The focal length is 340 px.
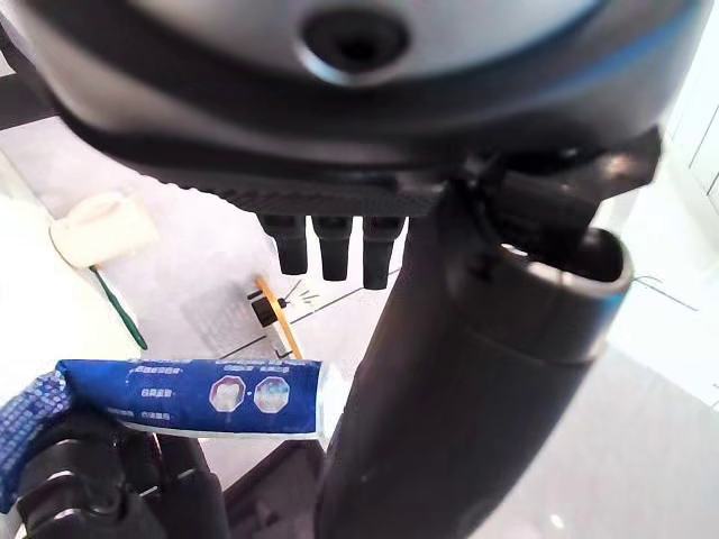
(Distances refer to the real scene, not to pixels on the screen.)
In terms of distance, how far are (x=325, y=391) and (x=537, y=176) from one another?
0.313 ft

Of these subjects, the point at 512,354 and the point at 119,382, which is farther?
the point at 119,382

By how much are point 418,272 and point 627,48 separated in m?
0.039

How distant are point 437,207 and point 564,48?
0.082 feet

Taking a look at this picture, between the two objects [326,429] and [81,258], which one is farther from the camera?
[81,258]

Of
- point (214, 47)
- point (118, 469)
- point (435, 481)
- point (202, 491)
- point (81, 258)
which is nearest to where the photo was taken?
point (214, 47)

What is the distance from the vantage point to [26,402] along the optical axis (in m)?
0.103

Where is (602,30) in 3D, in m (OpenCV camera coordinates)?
(0.026, -0.028, 0.036)

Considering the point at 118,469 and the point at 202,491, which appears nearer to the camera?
the point at 118,469

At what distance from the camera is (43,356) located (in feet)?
1.245

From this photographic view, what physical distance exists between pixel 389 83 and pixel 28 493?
0.128 m

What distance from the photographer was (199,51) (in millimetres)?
40

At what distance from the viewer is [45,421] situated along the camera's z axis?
102mm

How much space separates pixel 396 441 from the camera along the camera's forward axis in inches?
2.68

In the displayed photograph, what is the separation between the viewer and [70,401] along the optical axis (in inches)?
4.21

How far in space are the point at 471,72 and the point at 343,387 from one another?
0.345ft

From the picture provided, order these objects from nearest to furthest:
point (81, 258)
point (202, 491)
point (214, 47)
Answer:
point (214, 47) < point (202, 491) < point (81, 258)

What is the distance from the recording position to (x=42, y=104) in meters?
0.389

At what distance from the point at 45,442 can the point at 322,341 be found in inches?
32.35

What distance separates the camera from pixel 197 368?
4.92 inches

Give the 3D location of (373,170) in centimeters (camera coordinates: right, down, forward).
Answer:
(0.2, -1.7, 4.9)

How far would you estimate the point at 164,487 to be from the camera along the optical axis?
0.411 ft

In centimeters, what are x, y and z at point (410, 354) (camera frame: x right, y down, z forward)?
(0.9, 1.3, 6.2)
